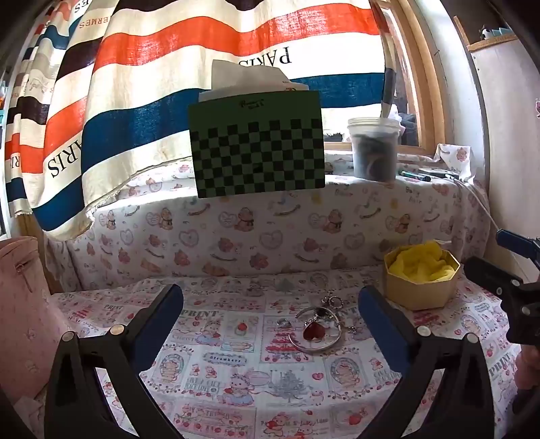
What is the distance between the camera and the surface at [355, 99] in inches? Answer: Roughly 11.4 inches.
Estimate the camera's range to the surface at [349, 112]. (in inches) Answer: Somewhere near 12.3 inches.
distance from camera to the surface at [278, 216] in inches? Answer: The depth is 12.0 inches.
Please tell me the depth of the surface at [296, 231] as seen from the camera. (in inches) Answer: The camera is 12.3 inches from the surface at [296, 231].
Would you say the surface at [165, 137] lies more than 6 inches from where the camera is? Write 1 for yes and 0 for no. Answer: 1
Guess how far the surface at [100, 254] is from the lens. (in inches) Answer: Its depth is about 13.1 inches.
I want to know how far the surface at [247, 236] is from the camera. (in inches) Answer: Somewhere near 12.4 inches.
